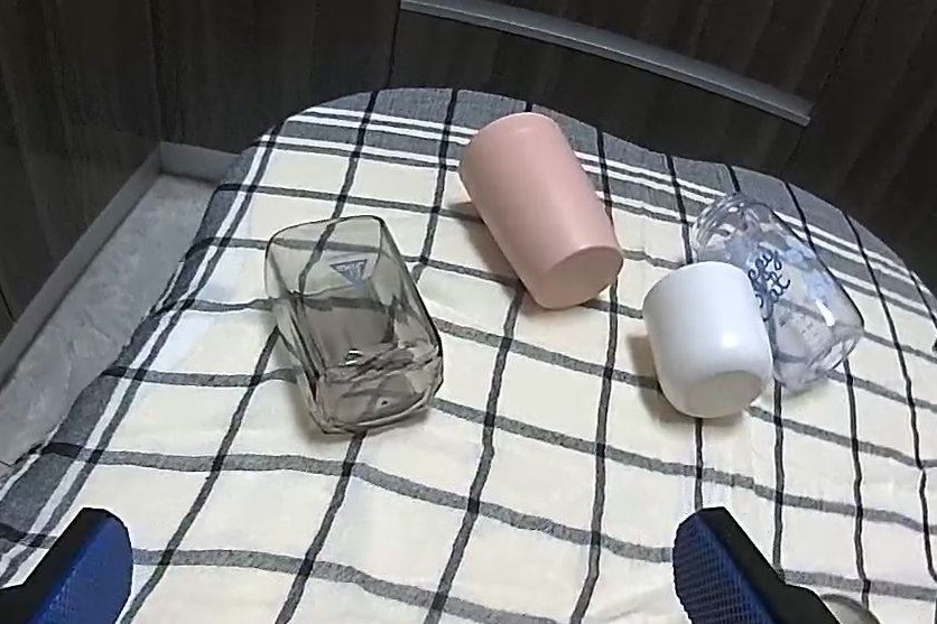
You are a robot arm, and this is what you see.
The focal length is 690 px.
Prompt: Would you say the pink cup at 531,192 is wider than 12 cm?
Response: no

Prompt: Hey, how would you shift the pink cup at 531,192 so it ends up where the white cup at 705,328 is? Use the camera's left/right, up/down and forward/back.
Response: right by 8.3 cm, down by 7.8 cm, back by 5.4 cm

